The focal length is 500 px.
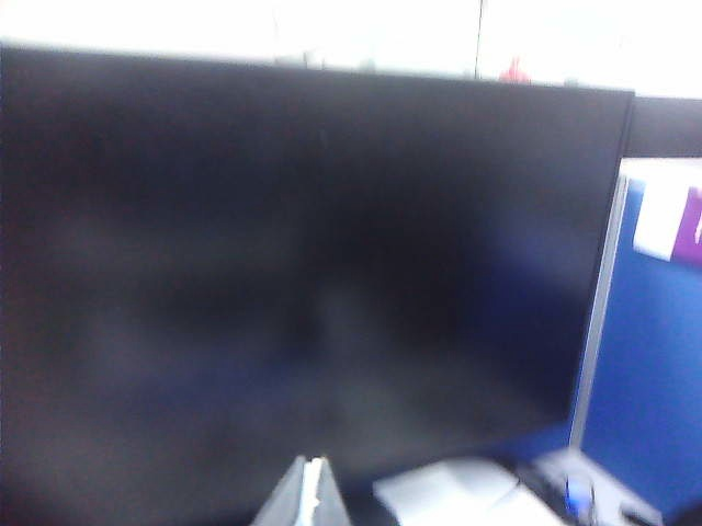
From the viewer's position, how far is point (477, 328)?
481mm

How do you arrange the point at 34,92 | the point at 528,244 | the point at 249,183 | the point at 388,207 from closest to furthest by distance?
the point at 34,92, the point at 249,183, the point at 388,207, the point at 528,244

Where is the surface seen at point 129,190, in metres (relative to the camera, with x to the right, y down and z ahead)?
(-0.149, -0.048, 0.323)

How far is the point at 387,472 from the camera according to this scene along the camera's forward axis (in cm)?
68.0

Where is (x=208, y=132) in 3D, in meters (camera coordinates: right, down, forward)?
(-0.100, -0.088, 0.331)

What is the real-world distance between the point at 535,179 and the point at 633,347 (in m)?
0.405

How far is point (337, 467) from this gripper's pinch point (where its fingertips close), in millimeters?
401

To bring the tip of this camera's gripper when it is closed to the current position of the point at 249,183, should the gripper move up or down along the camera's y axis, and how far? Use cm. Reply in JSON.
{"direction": "up", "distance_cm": 9.5}

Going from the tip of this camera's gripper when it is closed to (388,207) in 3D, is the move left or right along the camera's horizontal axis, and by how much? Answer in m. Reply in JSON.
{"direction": "right", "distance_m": 0.032}

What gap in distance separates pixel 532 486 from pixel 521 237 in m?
0.424

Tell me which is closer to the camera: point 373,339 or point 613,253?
point 373,339

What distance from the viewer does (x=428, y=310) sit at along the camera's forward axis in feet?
1.481

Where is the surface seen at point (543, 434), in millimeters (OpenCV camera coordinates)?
(290, 269, 791)

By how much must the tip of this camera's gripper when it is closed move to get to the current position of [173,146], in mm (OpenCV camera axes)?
(-112, -115, 230)

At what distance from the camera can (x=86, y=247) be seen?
323 mm

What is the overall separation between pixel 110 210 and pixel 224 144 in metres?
0.085

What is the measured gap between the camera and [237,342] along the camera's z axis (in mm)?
386

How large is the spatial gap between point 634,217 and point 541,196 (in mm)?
305

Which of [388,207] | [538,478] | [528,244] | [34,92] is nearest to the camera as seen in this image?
[34,92]

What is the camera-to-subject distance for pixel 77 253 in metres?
0.322

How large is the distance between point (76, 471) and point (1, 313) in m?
0.133

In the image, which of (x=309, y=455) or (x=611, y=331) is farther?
(x=611, y=331)

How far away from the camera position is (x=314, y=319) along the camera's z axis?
0.406 m

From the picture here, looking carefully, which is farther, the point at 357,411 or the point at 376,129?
the point at 357,411

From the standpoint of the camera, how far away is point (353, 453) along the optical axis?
1.535 feet

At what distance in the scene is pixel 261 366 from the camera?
400 mm

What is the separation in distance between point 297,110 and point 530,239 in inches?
10.03
